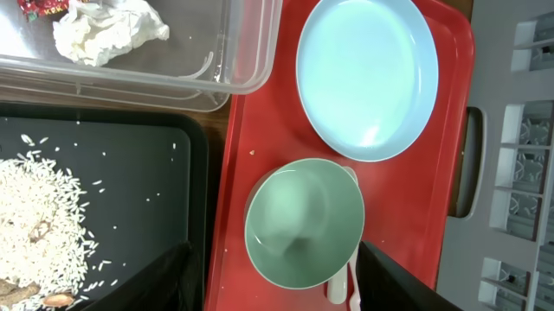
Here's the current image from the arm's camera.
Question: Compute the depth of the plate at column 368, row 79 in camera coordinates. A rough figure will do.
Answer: Approximately 12 in.

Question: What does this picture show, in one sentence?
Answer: A light blue dish and a pale green bowl sit on a red tray, beside a black tray scattered with white grains, a clear plastic container and a grey slotted crate.

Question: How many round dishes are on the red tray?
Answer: There are two round dishes on it.

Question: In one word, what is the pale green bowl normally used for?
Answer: Eating

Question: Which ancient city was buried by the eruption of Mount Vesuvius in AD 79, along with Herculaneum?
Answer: Pompeii

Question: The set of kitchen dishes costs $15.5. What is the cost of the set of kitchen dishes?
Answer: $15.5

